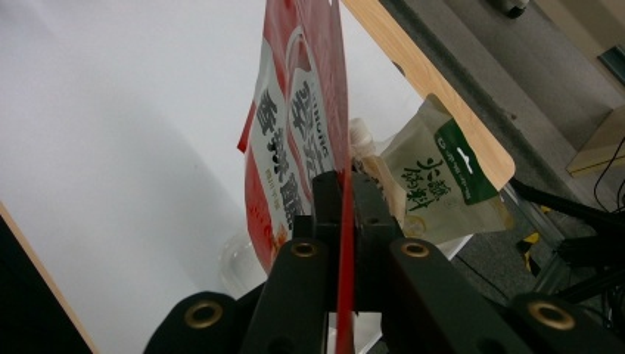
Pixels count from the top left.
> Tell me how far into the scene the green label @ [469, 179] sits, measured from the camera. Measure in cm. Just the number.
27.6
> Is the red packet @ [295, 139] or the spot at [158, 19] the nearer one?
red packet @ [295, 139]
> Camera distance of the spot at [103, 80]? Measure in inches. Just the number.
14.3
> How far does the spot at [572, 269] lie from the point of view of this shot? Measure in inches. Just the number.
48.1
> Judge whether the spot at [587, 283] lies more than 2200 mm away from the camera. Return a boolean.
False
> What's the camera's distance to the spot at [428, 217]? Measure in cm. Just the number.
33.6
